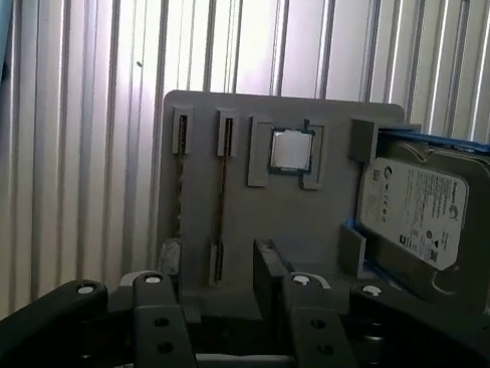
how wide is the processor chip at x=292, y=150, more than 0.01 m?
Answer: Yes
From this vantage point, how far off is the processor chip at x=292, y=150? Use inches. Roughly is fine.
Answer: About 13 in
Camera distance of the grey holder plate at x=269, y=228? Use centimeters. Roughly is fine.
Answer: About 34 cm
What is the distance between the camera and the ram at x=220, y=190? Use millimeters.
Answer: About 336 mm
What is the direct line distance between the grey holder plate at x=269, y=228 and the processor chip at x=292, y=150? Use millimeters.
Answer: About 72 mm
